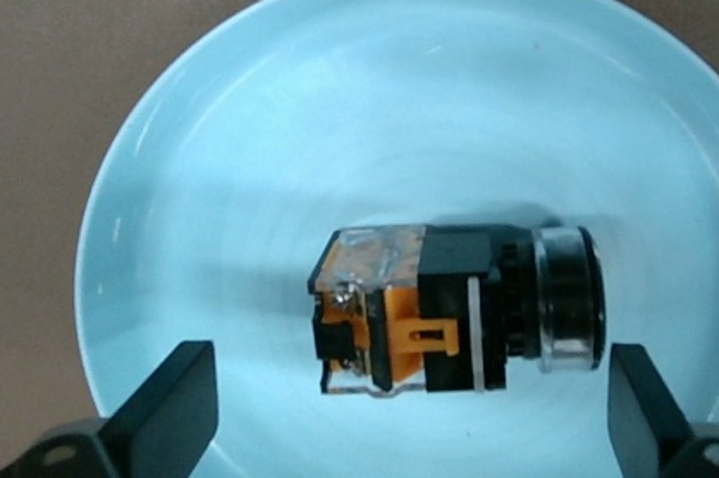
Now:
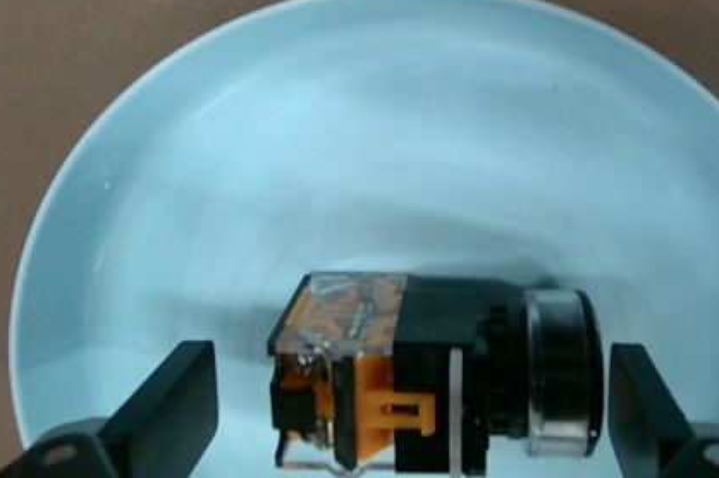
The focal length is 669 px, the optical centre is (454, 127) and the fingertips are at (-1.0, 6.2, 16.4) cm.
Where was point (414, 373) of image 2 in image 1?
[437, 302]
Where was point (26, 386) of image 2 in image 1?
[93, 356]
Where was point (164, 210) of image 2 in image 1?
[198, 187]
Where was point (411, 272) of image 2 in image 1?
[429, 223]
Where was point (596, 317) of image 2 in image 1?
[595, 245]
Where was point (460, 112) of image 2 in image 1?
[460, 76]
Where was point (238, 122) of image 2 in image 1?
[258, 101]
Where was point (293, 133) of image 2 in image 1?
[309, 106]
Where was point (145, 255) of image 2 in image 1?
[185, 228]
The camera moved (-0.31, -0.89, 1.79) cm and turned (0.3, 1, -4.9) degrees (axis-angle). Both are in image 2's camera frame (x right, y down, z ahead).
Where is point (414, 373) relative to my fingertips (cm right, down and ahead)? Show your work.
Same point in image 1: (437, 302)
Lens distortion: small
Without the rotation = (437, 302) rotated by (-0.3, -1, 4.9) degrees = (410, 303)
Disparity in y = 303 - 373 = -70 px
Pixels from centre = 303 - 127 = 176 px
Depth = (focal length * move down - pixels from centre * move ahead) / disparity = (669 * (-0.89) - 176 * 1.79) / (-70) = (-595.41 - 315.04) / (-70) = -910.45 / (-70) = 13.0 cm
Right of the camera = (x - centre x) * depth / focal length = (414 - 454) * 13.0 / 669 = -0.8 cm
Down from the camera = (y - centre y) * depth / focal length = (373 - 127) * 13.0 / 669 = 4.8 cm
From the fingertips = (right, down, depth) - fingertips = (-0.8, 4.8, 13.0) - (-1.0, 6.2, 16.4) = (0.2, -1.4, -3.4) cm
Between the fingers? maybe
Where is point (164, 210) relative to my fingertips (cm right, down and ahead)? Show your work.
Same point in image 1: (198, 187)
Lens distortion: small
Without the rotation = (198, 187) rotated by (-0.3, -1, 4.9) degrees = (180, 168)
Disparity in y = 168 - 210 = -42 px
Pixels from centre = 168 - 127 = 41 px
Depth = (focal length * move down - pixels from centre * move ahead) / disparity = (669 * (-0.89) - 41 * 1.79) / (-42) = (-595.41 - 73.39) / (-42) = -668.8 / (-42) = 15.9 cm
Right of the camera = (x - centre x) * depth / focal length = (164 - 454) * 15.9 / 669 = -6.9 cm
Down from the camera = (y - centre y) * depth / focal length = (210 - 127) * 15.9 / 669 = 2.0 cm
From the fingertips = (right, down, depth) - fingertips = (-6.9, 2.0, 15.9) - (-1.0, 6.2, 16.4) = (-5.9, -4.2, -0.5) cm
Between the fingers? no
